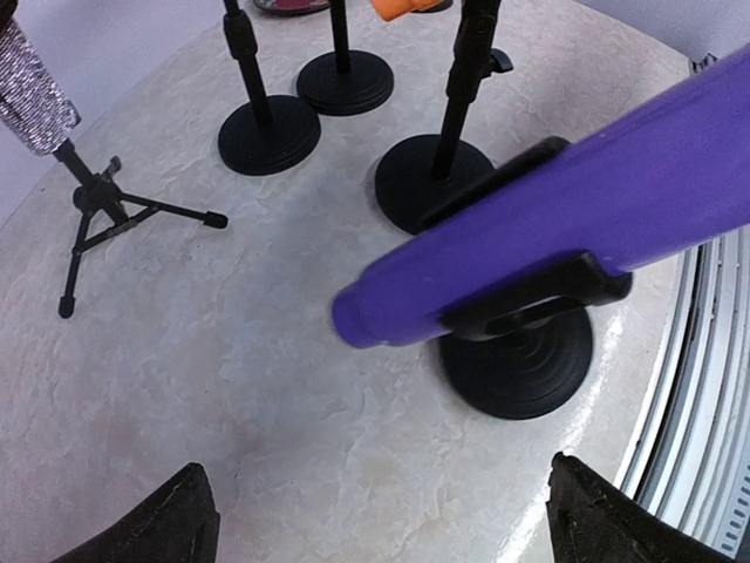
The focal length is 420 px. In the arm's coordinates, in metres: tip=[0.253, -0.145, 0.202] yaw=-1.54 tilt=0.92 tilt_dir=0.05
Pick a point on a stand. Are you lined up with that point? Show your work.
Stand: pixel (270, 134)
Going straight down, the gripper lands at: (390, 478)
Error right in the picture ≈ -0.108 m
Error up in the picture ≈ 0.310 m
Picture right, in the arm's axes = (cos(yaw), sin(yaw)) = (cos(-1.54), sin(-1.54)) = (0.031, -1.000)
Picture up, in the arm's axes = (-sin(yaw), cos(yaw)) = (1.000, 0.031)
Move = error right * picture right + error up * picture up = -0.108 * (0.031, -1.000) + 0.310 * (1.000, 0.031) = (0.307, 0.118) m
Target = tip + move = (0.253, -0.145) + (0.307, 0.118) = (0.560, -0.027) m
Distance to move = sqrt(0.307^2 + 0.118^2) = 0.329 m
Lined up (within 0.02 m)? 0.329 >= 0.02, so no
